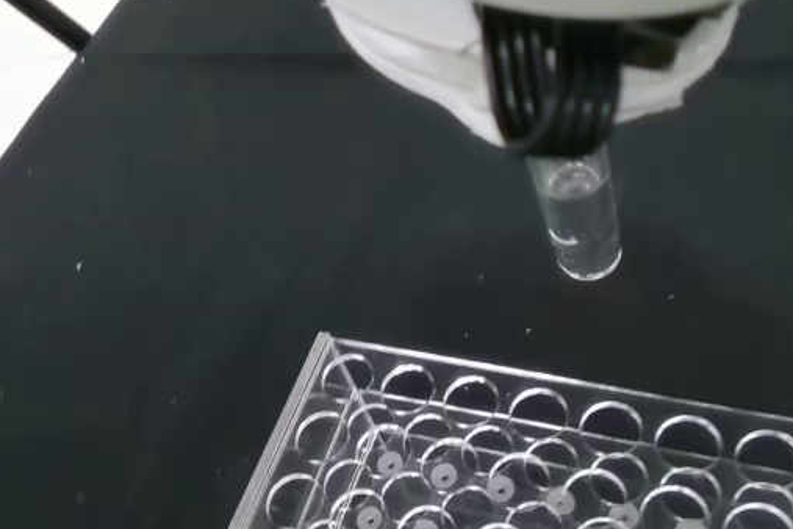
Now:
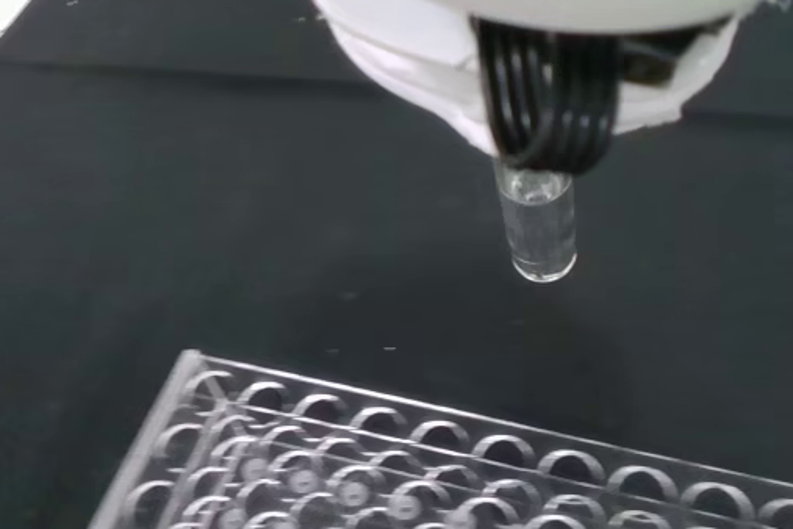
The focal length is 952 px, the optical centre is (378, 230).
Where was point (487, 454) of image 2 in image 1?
[658, 442]
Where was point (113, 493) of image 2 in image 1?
[250, 489]
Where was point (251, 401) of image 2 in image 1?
[388, 388]
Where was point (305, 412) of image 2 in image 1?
[448, 399]
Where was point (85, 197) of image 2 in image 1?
[192, 186]
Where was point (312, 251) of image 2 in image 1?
[433, 231]
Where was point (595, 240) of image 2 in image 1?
[749, 208]
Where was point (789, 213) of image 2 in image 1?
out of view
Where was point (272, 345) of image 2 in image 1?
[398, 331]
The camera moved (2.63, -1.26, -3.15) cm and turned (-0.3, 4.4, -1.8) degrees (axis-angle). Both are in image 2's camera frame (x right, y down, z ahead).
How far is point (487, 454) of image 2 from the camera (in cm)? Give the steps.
In image 1: (658, 442)
Lens distortion: small
With the camera's turn undone = (658, 442) rotated by (0.3, -4.4, 1.8) degrees = (573, 440)
Parallax in x = 573 - 487 = 86 px
Pixels from centre = 573 - 378 = 195 px
Depth = (focal length * move right - pixels from centre * move ahead) / parallax = (952 * 2.63 - 195 * (-3.15)) / 86 = (2503.76 - (-614.25)) / 86 = 3118.01 / 86 = 36.3 cm
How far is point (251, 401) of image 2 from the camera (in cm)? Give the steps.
In image 1: (388, 388)
Lens distortion: small
With the camera's turn undone = (388, 388) rotated by (0.3, -4.4, 1.8) degrees = (310, 382)
Parallax in x = 310 - 251 = 59 px
Pixels from centre = 310 - 378 = -68 px
Depth = (focal length * move right - pixels from centre * move ahead) / parallax = (952 * 2.63 - (-68) * (-3.15)) / 59 = (2503.76 - 214.2) / 59 = 2289.56 / 59 = 38.8 cm
